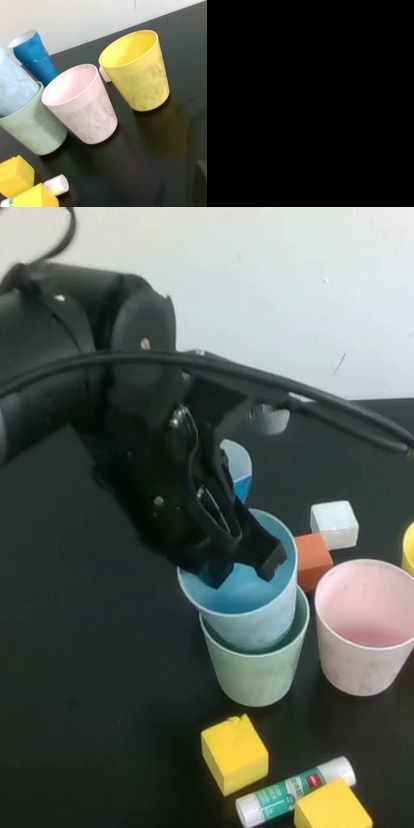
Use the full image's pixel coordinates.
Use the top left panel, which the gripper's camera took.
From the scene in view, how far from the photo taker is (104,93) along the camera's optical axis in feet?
1.001

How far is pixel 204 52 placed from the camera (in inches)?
14.71

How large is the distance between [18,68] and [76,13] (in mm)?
302

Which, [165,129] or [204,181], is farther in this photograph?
[165,129]

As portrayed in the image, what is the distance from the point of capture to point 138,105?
327 mm

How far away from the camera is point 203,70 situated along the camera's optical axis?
13.61 inches

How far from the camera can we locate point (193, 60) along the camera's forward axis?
1.216ft

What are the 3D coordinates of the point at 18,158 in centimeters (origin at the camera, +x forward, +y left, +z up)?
(32.7, 10.5, -6.9)

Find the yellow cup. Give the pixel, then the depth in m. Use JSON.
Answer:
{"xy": [139, 71], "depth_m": 0.285}

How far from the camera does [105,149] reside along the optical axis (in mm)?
317

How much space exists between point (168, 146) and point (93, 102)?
94mm

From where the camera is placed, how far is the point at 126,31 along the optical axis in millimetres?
550

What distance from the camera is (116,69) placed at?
0.287 m

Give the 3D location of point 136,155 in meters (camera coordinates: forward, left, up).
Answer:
(0.289, -0.037, -0.058)

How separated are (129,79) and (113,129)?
0.072 metres

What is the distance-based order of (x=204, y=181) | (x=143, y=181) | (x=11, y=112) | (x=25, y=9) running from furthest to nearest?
1. (x=25, y=9)
2. (x=11, y=112)
3. (x=143, y=181)
4. (x=204, y=181)

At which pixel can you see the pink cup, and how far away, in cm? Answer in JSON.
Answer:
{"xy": [82, 103], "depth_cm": 28.0}

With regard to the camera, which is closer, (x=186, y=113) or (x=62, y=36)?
(x=186, y=113)

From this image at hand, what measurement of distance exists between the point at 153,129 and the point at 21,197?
16.4cm
